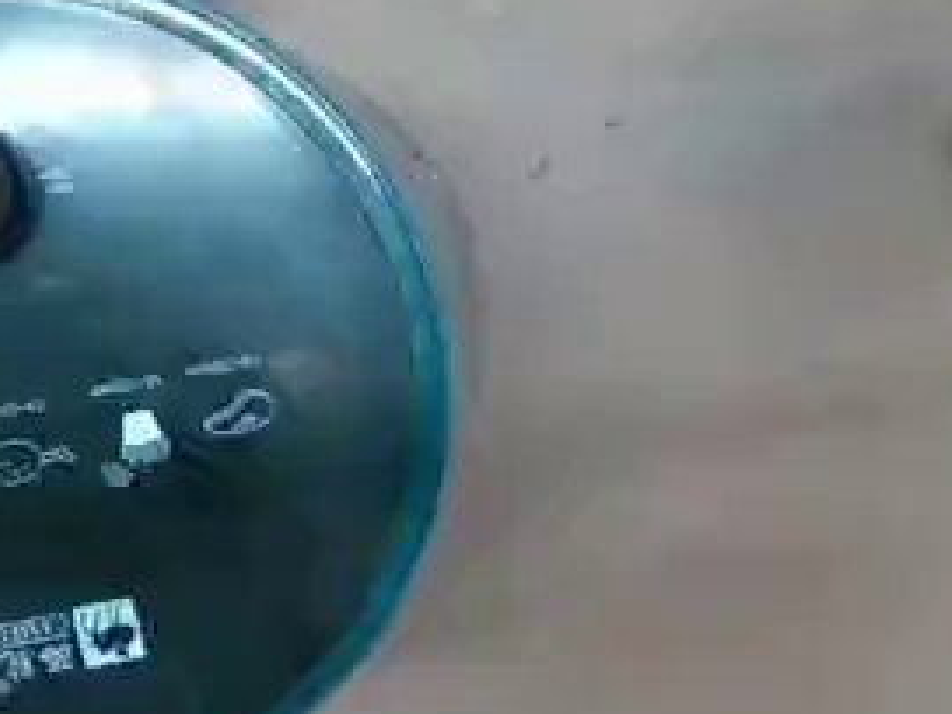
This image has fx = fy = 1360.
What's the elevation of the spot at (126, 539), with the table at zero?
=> Approximately 26.2 centimeters.
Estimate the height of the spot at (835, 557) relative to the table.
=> Approximately 0.0 centimeters.
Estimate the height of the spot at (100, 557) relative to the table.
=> Approximately 26.2 centimeters.
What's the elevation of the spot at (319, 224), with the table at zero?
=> Approximately 25.8 centimeters.
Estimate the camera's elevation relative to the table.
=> Approximately 58.4 centimeters.
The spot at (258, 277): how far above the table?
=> Approximately 26.0 centimeters.
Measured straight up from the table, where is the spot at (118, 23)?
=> Approximately 25.9 centimeters.
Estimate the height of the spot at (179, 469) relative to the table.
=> Approximately 26.1 centimeters.
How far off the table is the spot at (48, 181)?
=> Approximately 26.1 centimeters.
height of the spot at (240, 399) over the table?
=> Approximately 26.1 centimeters.
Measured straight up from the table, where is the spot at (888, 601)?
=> Approximately 0.0 centimeters.
